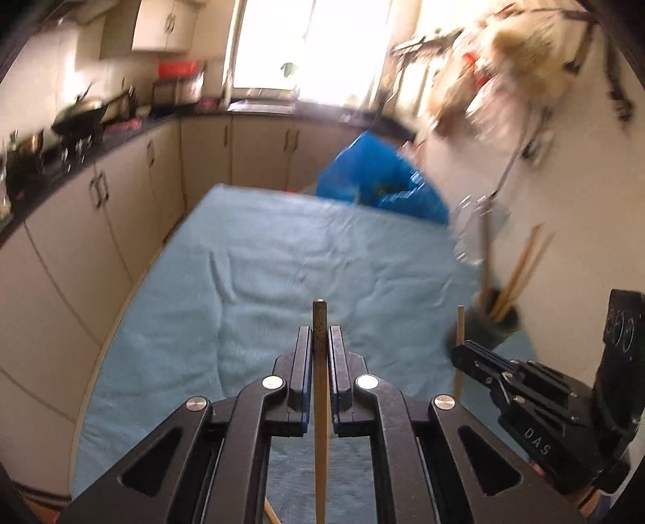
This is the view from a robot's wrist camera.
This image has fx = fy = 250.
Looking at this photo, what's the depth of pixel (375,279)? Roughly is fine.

41 centimetres.

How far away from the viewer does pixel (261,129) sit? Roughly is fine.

125 centimetres.

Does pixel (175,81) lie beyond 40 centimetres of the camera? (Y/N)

Y.

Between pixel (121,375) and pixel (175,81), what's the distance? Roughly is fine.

155 centimetres.

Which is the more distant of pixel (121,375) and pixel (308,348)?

Pixel (121,375).

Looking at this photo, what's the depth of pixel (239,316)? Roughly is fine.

31 centimetres.

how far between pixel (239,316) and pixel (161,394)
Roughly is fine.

14 centimetres.

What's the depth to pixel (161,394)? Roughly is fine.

21 centimetres.

